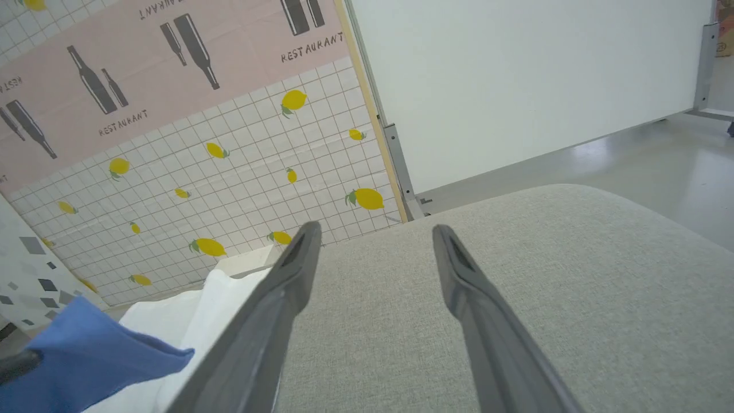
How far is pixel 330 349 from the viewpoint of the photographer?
258 millimetres

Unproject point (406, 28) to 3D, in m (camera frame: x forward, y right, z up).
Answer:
(0.873, 0.124, 0.555)

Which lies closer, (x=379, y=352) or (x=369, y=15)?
(x=379, y=352)

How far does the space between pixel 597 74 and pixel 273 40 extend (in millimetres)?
1061

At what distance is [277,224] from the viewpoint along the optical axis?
0.96 meters

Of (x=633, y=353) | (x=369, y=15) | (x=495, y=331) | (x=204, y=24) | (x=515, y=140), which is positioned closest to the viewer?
(x=495, y=331)

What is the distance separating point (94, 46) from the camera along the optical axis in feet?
2.33

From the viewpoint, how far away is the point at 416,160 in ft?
3.50

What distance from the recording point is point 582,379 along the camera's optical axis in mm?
191

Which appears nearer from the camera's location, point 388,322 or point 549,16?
point 388,322

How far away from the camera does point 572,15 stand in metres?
0.86

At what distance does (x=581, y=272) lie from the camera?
0.867 feet

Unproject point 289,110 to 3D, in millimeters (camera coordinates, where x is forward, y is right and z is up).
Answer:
(798, -217, 270)

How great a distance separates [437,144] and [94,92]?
3.512 ft

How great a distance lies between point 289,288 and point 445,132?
1.03m

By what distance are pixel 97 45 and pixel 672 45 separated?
177.5cm

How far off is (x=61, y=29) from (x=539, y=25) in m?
1.37

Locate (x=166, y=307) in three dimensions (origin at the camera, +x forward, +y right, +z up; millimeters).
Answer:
(426, -308, -157)

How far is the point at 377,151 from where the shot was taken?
0.85 metres

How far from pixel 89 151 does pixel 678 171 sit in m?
1.86

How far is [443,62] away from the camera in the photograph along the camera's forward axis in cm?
91.9

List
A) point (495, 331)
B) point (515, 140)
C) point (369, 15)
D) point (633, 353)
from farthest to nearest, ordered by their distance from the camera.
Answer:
point (515, 140), point (369, 15), point (633, 353), point (495, 331)
